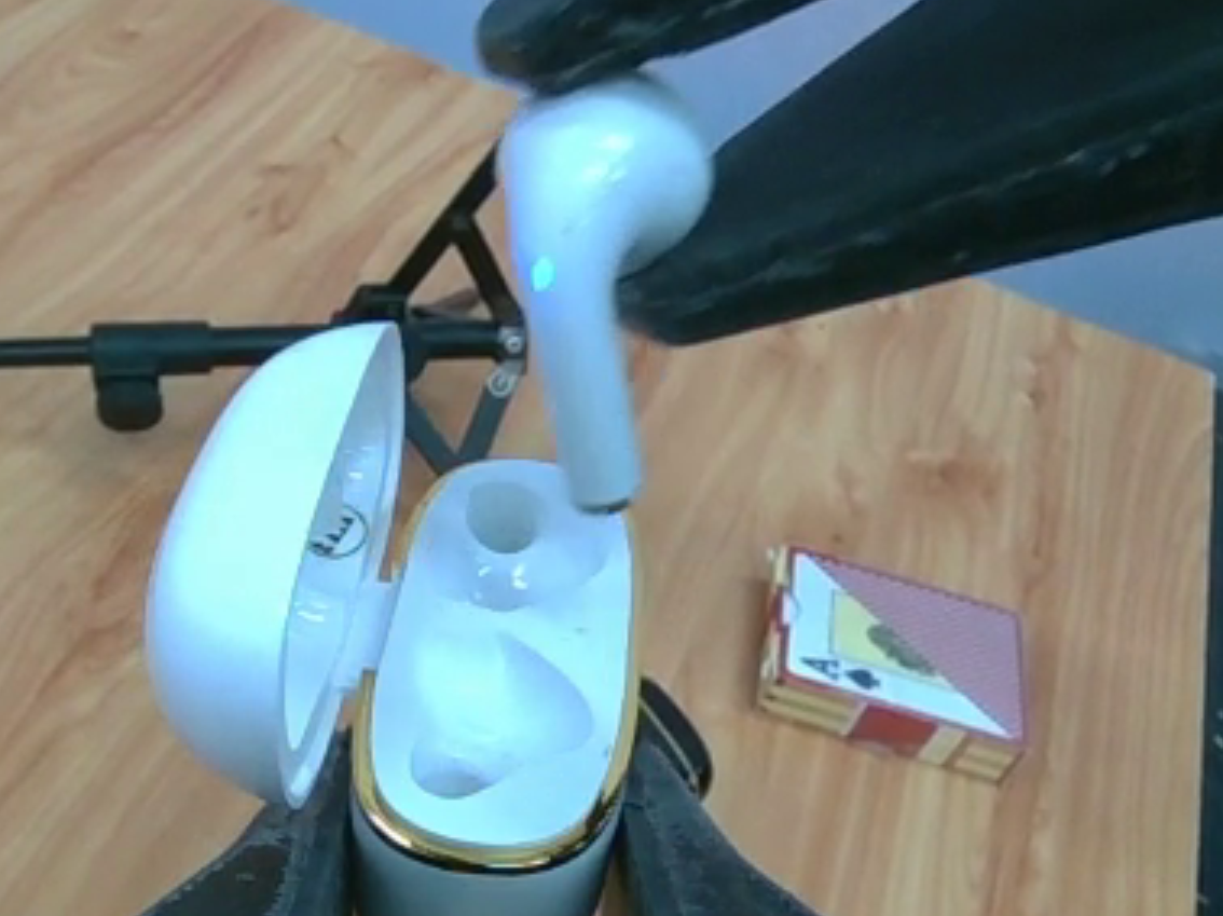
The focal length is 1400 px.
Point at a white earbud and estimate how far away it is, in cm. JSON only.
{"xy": [606, 166], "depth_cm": 9.4}
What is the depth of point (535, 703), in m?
0.115
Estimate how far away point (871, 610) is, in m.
0.498
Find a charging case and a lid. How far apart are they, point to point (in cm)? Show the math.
Charging case: at (473, 645), depth ≈ 11.9 cm
Lid: at (263, 603), depth ≈ 10.2 cm
Gap in the image plane ≈ 1.5 cm
Depth gap = 11.9 - 10.2 = 1.7 cm
Distance = √(gap in the image plane² + depth gap²) = √(1.5² + 1.7²) = 2.3 cm
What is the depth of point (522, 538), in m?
0.135
